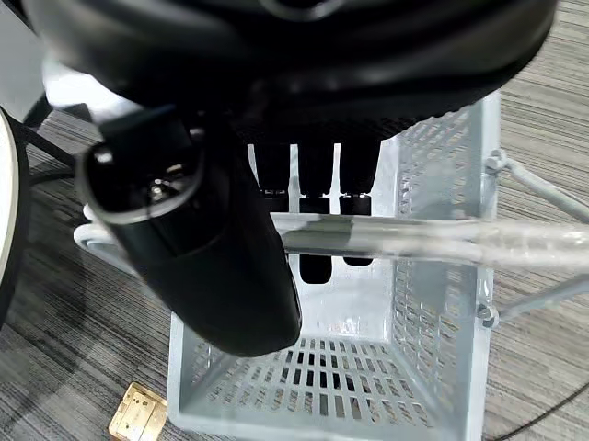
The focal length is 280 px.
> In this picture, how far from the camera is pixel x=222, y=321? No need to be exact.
about 7 centimeters
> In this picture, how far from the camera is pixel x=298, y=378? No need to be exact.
about 35 centimeters
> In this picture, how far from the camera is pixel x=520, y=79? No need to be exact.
about 76 centimeters
